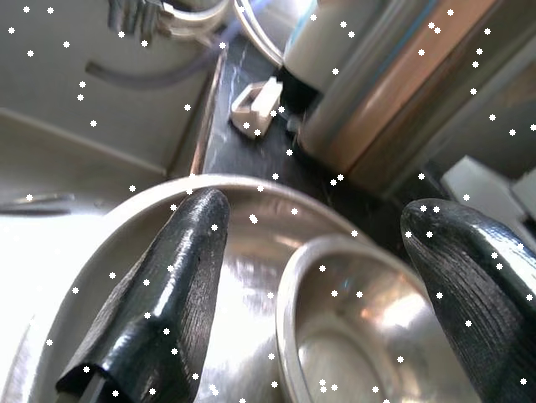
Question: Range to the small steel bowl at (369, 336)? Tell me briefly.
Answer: Close to 17.7 cm.

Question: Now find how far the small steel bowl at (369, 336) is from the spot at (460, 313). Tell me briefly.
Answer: That's roughly 11.5 cm.

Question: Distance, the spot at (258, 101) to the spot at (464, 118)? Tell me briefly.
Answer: Close to 17.6 cm.

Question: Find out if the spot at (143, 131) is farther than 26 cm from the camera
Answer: yes

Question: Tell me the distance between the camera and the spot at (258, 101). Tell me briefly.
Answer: Approximately 30.3 cm.

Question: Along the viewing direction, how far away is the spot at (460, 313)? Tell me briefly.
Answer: The depth is 7.3 cm.

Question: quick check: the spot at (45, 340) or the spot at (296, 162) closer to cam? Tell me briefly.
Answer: Closer: the spot at (45, 340)

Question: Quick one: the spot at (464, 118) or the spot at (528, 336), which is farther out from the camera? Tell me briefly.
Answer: The more distant is the spot at (464, 118).

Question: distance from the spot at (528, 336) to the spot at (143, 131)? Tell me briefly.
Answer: Around 52.8 cm.

